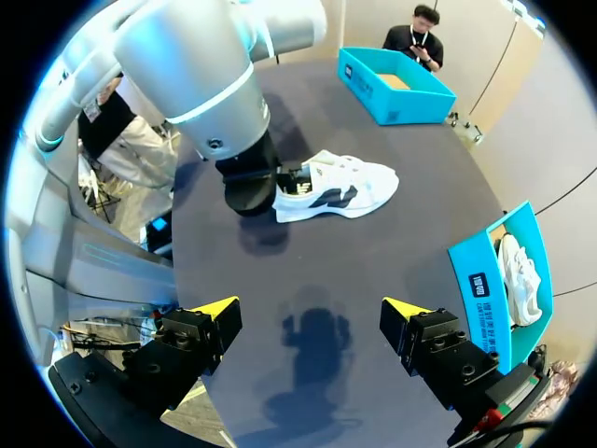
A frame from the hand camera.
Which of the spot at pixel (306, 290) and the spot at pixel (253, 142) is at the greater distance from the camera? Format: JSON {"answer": "spot at pixel (306, 290)"}
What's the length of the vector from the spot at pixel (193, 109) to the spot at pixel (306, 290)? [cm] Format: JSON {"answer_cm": 34.8}
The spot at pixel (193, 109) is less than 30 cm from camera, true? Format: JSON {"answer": true}
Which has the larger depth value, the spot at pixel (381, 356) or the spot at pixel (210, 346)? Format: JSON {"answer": "spot at pixel (381, 356)"}
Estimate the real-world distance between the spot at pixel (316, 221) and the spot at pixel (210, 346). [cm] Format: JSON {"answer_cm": 36.4}
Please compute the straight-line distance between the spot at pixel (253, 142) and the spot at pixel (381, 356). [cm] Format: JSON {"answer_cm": 42.9}
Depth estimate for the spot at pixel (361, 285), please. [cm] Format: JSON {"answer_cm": 37.6}
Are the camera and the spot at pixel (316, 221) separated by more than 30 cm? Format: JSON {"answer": true}
